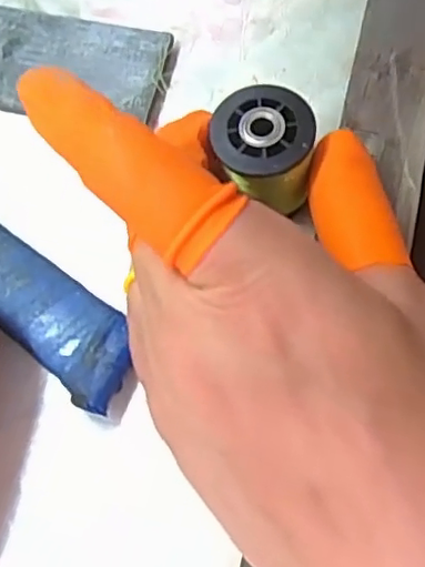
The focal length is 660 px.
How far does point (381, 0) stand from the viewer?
0.211m

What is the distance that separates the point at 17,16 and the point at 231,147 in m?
0.106

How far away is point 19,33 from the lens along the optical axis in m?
0.216

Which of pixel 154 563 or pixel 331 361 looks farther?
pixel 154 563

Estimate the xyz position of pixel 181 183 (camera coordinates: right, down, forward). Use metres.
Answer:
(-0.006, -0.019, 0.122)

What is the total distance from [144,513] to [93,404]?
0.095 feet

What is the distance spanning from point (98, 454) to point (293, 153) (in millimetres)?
91

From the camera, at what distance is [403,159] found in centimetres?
19.3

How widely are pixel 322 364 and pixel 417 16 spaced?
142 mm

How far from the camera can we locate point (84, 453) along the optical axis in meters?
0.176

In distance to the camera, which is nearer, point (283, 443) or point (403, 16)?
point (283, 443)

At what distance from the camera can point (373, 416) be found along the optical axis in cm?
12.3

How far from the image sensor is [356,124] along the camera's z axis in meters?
0.197

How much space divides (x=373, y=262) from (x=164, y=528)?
82 mm

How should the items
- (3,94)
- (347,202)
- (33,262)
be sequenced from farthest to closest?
(3,94), (33,262), (347,202)

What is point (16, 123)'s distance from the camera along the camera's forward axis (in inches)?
8.19

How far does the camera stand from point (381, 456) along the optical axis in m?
0.123

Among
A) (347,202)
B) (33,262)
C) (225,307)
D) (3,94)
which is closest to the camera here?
(225,307)

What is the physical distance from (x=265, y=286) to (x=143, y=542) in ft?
0.270

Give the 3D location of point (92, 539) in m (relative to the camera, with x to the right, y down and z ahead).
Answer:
(-0.029, 0.061, 0.170)

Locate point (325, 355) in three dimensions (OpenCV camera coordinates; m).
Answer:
(0.021, 0.013, 0.122)

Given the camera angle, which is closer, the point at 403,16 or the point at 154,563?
the point at 154,563

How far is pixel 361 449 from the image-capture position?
0.123 meters
